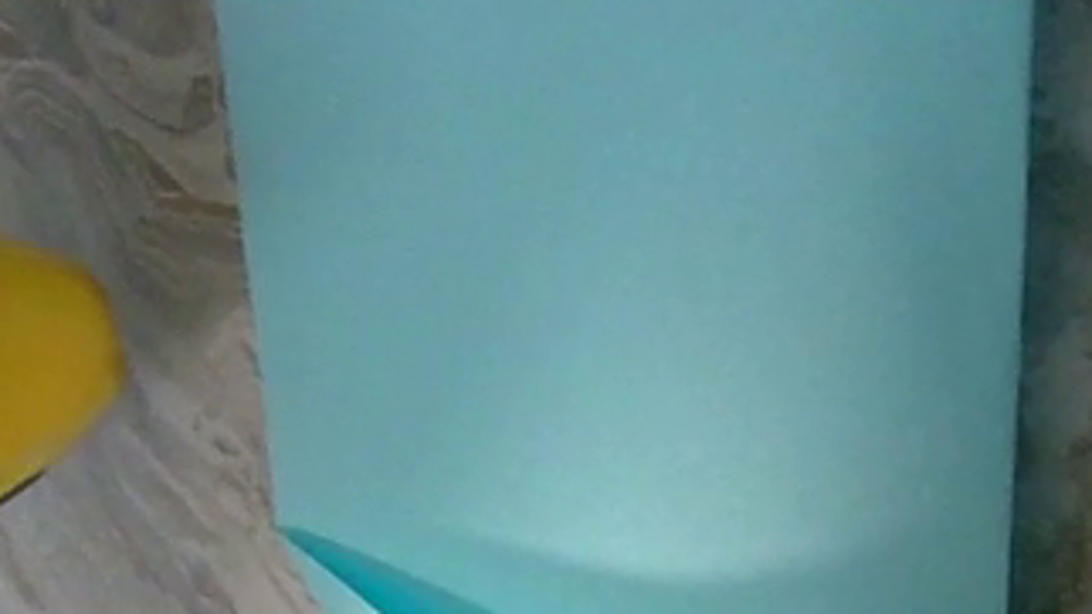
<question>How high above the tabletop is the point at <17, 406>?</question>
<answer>29 millimeters.</answer>
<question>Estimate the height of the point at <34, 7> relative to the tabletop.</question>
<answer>0 millimeters.</answer>
